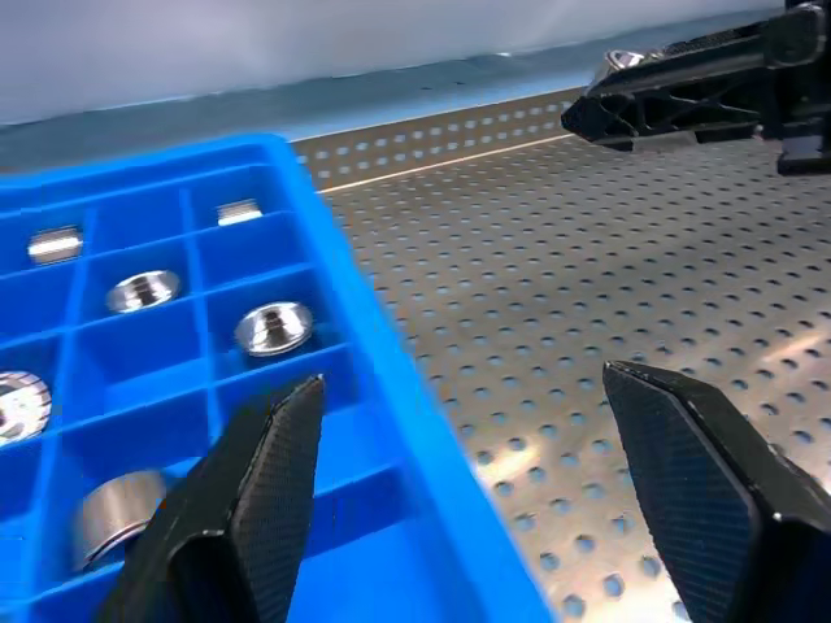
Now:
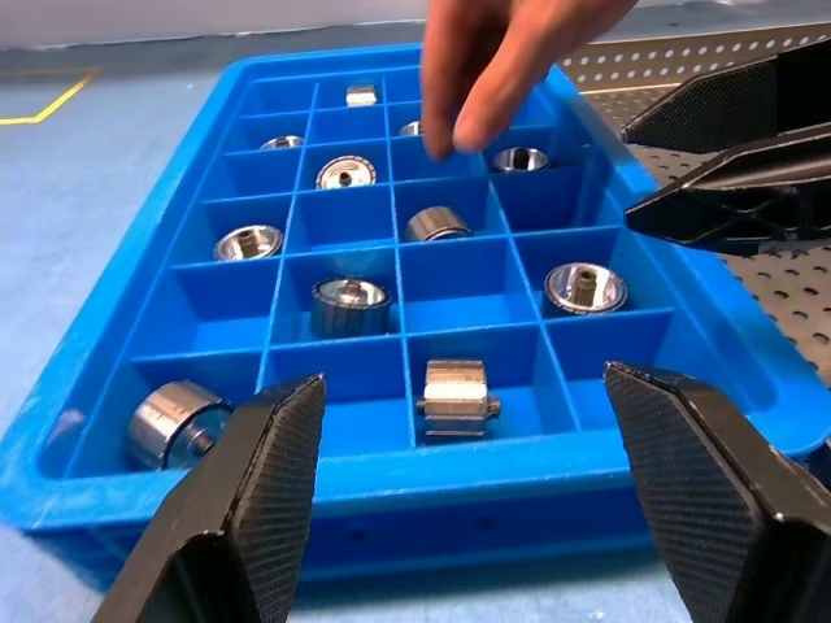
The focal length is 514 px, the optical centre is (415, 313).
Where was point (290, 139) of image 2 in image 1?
out of view
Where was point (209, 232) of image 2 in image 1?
out of view
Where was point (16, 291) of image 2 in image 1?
out of view
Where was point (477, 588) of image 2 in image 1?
out of view
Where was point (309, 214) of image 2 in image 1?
out of view
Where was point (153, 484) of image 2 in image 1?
out of view
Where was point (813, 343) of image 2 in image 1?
hidden
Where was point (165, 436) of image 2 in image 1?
out of view
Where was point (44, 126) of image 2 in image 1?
out of view
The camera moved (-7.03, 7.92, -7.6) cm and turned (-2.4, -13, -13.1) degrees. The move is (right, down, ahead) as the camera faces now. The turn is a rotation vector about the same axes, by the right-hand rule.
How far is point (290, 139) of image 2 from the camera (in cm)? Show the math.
In image 1: out of view, so can't triangulate
Estimated depth: about 33.1 cm
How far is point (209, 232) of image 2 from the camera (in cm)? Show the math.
In image 1: out of view, so can't triangulate
Estimated depth: about 26.4 cm
